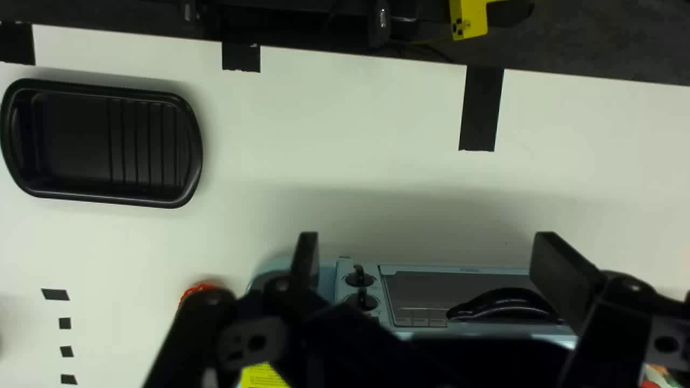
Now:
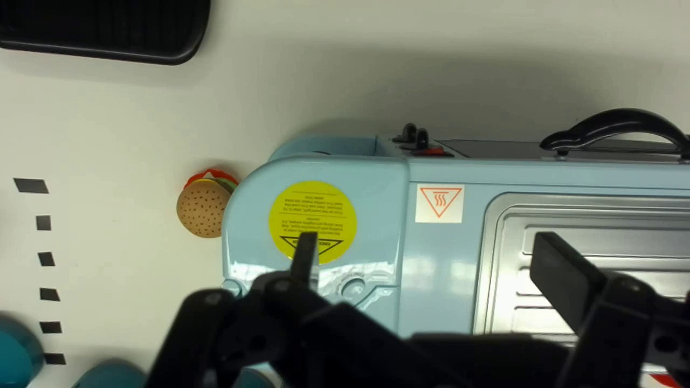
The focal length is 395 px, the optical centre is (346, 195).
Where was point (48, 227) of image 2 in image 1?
[69, 326]
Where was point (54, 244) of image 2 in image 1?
[74, 340]
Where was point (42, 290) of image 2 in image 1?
[63, 375]
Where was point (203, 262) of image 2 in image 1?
hidden
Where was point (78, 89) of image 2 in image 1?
[95, 222]
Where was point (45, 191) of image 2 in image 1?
[67, 298]
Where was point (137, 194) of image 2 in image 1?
[142, 301]
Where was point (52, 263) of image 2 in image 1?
[71, 354]
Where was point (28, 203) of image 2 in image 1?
[52, 308]
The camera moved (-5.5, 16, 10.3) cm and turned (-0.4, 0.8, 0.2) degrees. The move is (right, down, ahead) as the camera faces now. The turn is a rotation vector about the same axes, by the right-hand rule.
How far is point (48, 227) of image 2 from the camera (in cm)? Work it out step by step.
Same point in image 1: (69, 326)
Lens distortion: small
With the camera's turn undone = (69, 326) rotated by (0.4, -0.8, -0.2) degrees = (62, 325)
Disparity in y = 325 − 227 = 98 px
Pixels from centre = 325 − 195 = 130 px
Depth = (focal length × move down − pixels from centre × move ahead) / disparity = (395 × 16 − 130 × 10.3) / 98 = (6320 − 1339) / 98 = 4981 / 98 = 50.8 cm
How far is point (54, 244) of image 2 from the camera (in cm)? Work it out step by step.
Same point in image 1: (74, 340)
Lens distortion: small
With the camera's turn undone = (74, 340) rotated by (0.4, -0.8, -0.2) degrees = (67, 339)
Disparity in y = 339 − 244 = 95 px
Pixels from centre = 339 − 195 = 144 px
Depth = (focal length × move down − pixels from centre × move ahead) / disparity = (395 × 16 − 144 × 10.3) / 95 = (6320 − 1483.2) / 95 = 4836.8 / 95 = 50.9 cm
